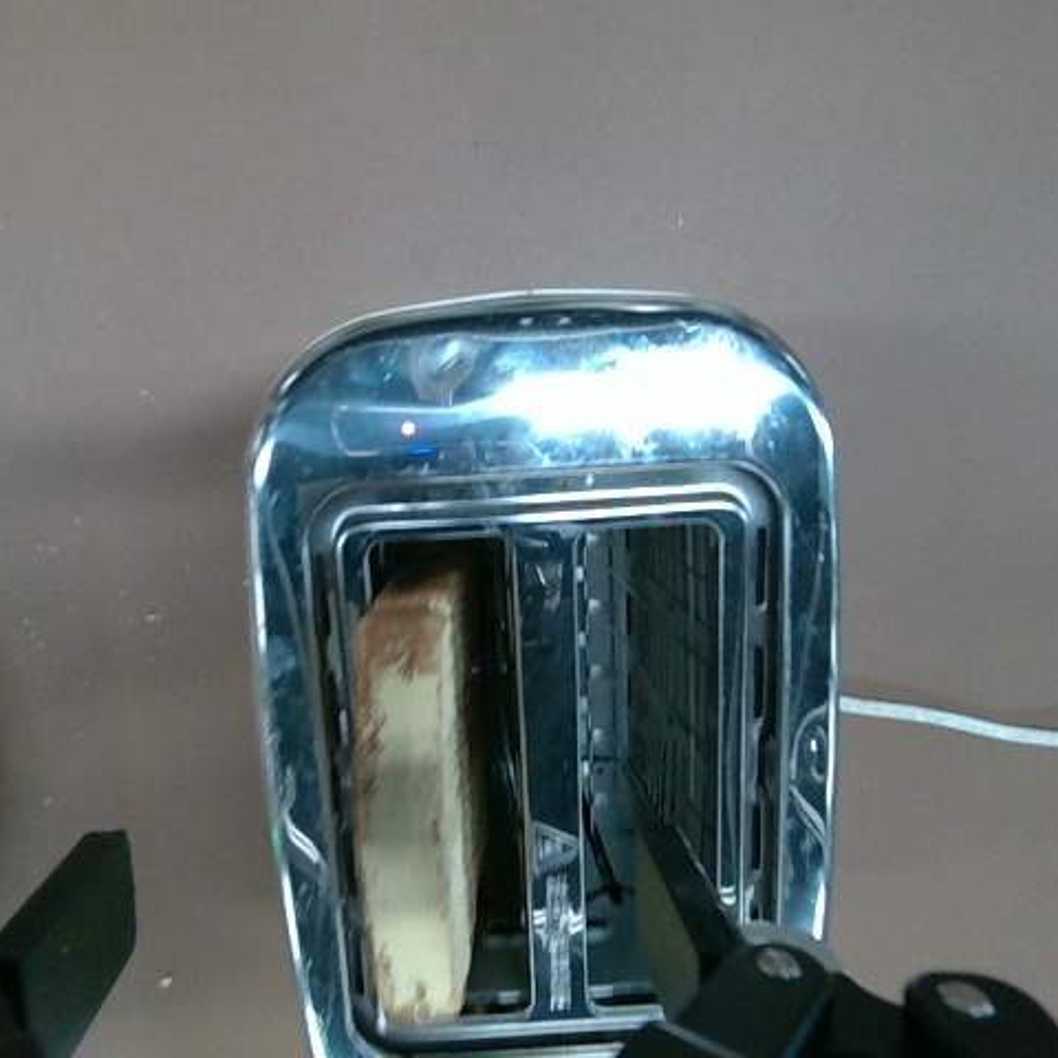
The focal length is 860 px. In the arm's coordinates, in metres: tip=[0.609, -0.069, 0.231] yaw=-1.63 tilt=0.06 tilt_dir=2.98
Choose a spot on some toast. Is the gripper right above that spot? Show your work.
Toast: at (419, 794)
Where the gripper would land: (390, 796)
Error right in the picture ≈ 0.006 m
Error up in the picture ≈ 0.000 m
Picture right, in the arm's axes = (cos(yaw), sin(yaw)) = (cos(-1.63), sin(-1.63)) = (-0.059, -0.998)
Picture up, in the arm's axes = (-sin(yaw), cos(yaw)) = (0.998, -0.059)
Move = error right * picture right + error up * picture up = 0.006 * (-0.059, -0.998) + 0.000 * (0.998, -0.059) = (0.000, -0.006) m
Goal = tip + move = (0.609, -0.069) + (0.000, -0.006) = (0.609, -0.075) m
Distance to move = sqrt(0.000^2 + (-0.006)^2) = 0.006 m
Lined up (within 0.02 m)? 0.006 < 0.02, so yes
